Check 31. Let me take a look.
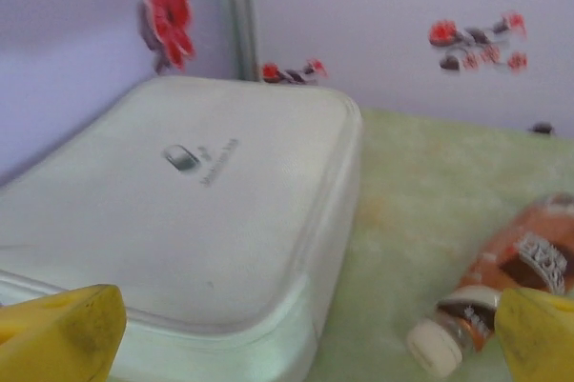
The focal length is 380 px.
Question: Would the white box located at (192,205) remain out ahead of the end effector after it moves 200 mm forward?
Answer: no

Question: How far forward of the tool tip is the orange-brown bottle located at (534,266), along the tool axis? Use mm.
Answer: Estimated 112 mm.

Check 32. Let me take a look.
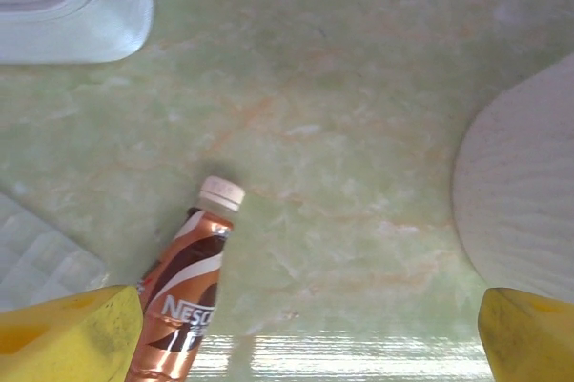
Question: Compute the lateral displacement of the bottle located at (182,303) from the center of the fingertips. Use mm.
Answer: Looks like 85 mm left.

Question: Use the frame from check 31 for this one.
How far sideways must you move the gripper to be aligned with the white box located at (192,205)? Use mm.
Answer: I'd say 77 mm left.

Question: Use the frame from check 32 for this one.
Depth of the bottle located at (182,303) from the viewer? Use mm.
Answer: It's roughly 249 mm from the lens.

